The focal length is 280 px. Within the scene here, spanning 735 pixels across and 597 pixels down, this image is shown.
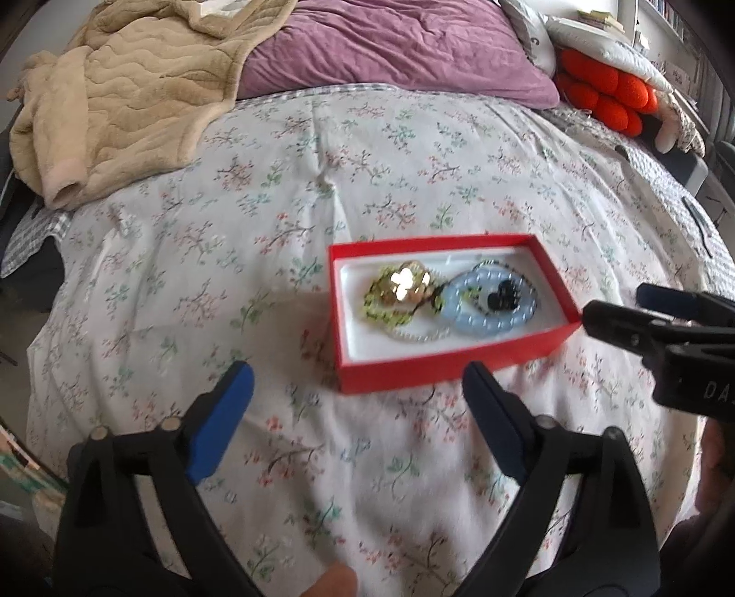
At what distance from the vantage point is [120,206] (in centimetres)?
31.8

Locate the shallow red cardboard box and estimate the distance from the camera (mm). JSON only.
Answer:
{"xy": [441, 363], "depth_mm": 160}

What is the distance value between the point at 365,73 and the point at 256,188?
0.376m

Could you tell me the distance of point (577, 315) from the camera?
16.2 centimetres

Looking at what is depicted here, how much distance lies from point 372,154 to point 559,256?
0.858 feet

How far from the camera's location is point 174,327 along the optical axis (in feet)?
0.719

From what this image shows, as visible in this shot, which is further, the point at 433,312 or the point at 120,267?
the point at 120,267

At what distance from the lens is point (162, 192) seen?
12.74 inches

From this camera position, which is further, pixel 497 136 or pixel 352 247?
pixel 497 136

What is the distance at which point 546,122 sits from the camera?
0.405 metres

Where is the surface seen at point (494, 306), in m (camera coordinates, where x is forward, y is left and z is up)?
(0.191, -0.103, -0.012)

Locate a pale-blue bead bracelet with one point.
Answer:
(487,308)

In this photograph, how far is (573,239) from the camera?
274 millimetres

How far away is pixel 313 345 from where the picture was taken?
209 millimetres

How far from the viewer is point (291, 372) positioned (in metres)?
0.196

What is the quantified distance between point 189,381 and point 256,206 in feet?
0.652

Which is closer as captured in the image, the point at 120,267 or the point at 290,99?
the point at 120,267

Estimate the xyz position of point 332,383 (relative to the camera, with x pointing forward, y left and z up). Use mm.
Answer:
(195, 17, -67)

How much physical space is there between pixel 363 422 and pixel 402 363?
0.203 ft
